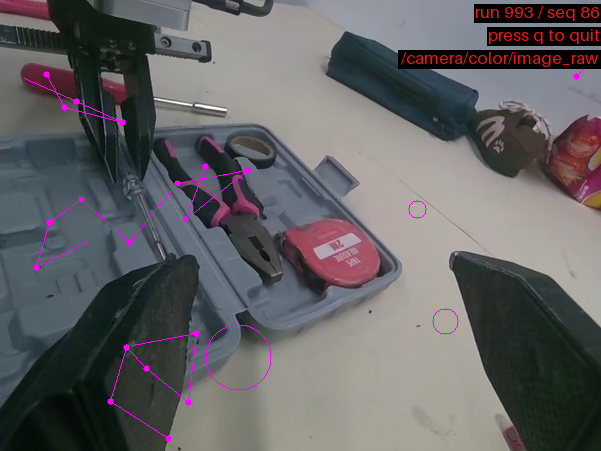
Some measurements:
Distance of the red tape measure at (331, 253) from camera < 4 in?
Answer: no
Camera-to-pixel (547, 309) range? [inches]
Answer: 2.5 in
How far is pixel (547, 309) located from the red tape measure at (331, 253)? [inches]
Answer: 7.2 in
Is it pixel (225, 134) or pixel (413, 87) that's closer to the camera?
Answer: pixel (225, 134)
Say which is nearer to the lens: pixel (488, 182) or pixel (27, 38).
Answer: pixel (27, 38)
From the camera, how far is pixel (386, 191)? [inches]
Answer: 14.9 in
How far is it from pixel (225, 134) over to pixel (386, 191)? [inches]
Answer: 6.6 in
